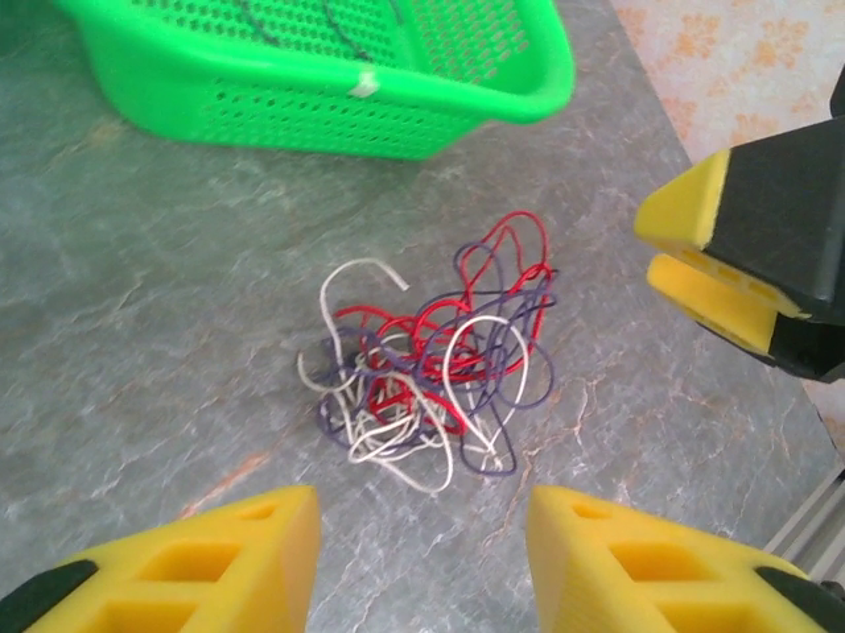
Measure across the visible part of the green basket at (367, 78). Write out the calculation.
True size: about 23.5 cm
Opposite edges: (99, 79), (573, 79)
Size in pixels = 573 - 99 = 474 px
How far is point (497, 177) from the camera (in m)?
0.379
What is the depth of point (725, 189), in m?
0.163
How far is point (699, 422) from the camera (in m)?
0.404
